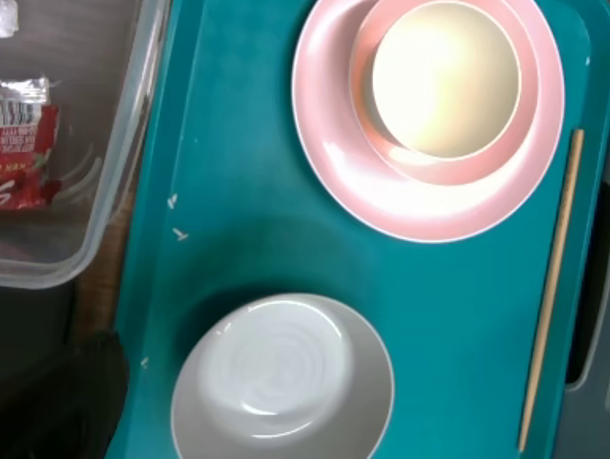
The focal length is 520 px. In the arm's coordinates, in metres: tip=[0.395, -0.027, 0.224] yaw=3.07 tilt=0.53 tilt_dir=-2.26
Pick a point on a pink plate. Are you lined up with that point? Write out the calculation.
Pink plate: pixel (416, 211)
Going straight down, the gripper lands at: (251, 217)
Error right in the picture ≈ 0.103 m
Error up in the picture ≈ 0.003 m
Picture right, in the arm's axes = (cos(yaw), sin(yaw)) = (cos(3.07), sin(3.07)) = (-0.997, 0.072)
Picture up, in the arm's axes = (-sin(yaw), cos(yaw)) = (-0.072, -0.997)
Move = error right × picture right + error up × picture up = 0.103 × (-0.997, 0.072) + 0.003 × (-0.072, -0.997) = (-0.103, 0.004) m
Target = tip + move = (0.395, -0.027) + (-0.103, 0.004) = (0.292, -0.023) m
Distance to move = √((-0.103)² + 0.004²) = 0.103 m
Lined up (within 0.02 m)? 0.103 ≥ 0.02, so no
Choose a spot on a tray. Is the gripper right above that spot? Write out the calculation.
Tray: pixel (448, 298)
Going straight down, the gripper lands at: (251, 217)
Error right in the picture ≈ 0.134 m
Error up in the picture ≈ -0.060 m
Picture right, in the arm's axes = (cos(yaw), sin(yaw)) = (cos(3.07), sin(3.07)) = (-0.997, 0.072)
Picture up, in the arm's axes = (-sin(yaw), cos(yaw)) = (-0.072, -0.997)
Move = error right × picture right + error up × picture up = 0.134 × (-0.997, 0.072) + (-0.060) × (-0.072, -0.997) = (-0.129, 0.069) m
Target = tip + move = (0.395, -0.027) + (-0.129, 0.069) = (0.266, 0.042) m
Distance to move = √((-0.129)² + 0.069²) = 0.146 m
Lined up (within 0.02 m)? 0.146 ≥ 0.02, so no
